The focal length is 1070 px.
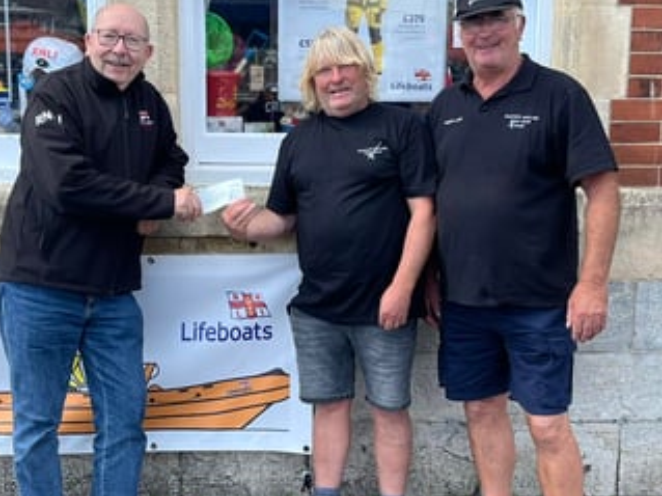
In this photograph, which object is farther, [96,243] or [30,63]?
[30,63]

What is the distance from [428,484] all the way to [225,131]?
5.26ft

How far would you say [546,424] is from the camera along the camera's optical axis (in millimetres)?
3478

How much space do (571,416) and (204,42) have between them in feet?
6.66

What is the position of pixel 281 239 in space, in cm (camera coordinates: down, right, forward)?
(-3, -19, 402)

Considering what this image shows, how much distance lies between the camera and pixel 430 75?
4.27 meters

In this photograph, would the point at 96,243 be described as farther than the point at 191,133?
No

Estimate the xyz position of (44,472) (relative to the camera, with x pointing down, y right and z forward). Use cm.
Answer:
(77, -98, 366)

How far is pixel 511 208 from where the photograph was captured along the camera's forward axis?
133 inches

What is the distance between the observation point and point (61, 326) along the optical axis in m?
3.56

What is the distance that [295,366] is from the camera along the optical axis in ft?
13.4

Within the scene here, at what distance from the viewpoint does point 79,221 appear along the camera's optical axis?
3506 mm

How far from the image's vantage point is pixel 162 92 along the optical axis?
402 centimetres

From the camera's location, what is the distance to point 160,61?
157 inches

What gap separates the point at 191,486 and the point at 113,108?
1.54 m

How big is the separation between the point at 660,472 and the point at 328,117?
1940 mm

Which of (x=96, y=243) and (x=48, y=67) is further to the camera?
(x=48, y=67)

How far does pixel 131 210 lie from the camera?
135 inches

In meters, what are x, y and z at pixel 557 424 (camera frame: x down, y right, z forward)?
(0.57, 0.74, 3.48)

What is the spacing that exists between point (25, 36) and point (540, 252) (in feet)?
7.16

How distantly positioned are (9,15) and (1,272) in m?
1.19
